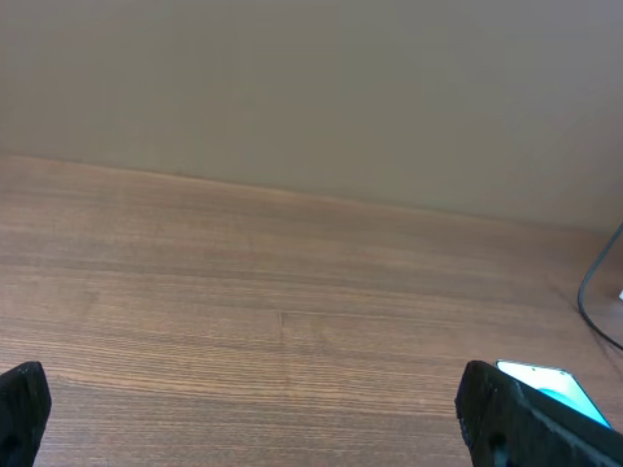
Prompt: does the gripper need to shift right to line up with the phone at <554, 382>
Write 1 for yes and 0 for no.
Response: 1

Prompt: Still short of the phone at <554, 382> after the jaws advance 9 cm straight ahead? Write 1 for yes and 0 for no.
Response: 1

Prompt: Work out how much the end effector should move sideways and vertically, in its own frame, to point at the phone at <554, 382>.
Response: 25.5 cm to the right, 19.8 cm down

